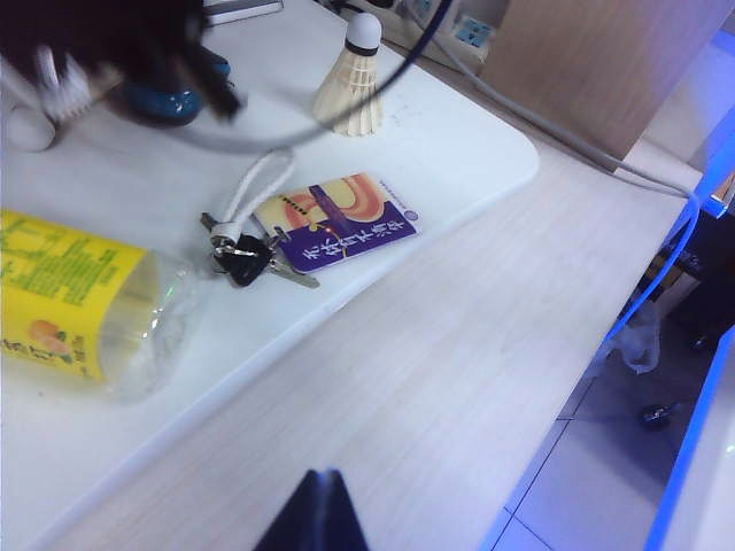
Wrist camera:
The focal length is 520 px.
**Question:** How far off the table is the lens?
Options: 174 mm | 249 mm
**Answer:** 249 mm

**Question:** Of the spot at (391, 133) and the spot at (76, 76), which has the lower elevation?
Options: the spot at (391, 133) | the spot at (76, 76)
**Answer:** the spot at (391, 133)

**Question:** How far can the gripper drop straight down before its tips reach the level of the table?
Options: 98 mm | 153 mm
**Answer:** 153 mm

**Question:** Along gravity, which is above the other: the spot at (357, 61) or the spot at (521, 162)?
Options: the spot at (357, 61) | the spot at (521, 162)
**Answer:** the spot at (357, 61)

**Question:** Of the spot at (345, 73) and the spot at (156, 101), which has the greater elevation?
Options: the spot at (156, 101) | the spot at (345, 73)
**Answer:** the spot at (345, 73)

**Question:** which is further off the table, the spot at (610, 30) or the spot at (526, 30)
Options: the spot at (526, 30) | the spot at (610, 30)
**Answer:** the spot at (610, 30)

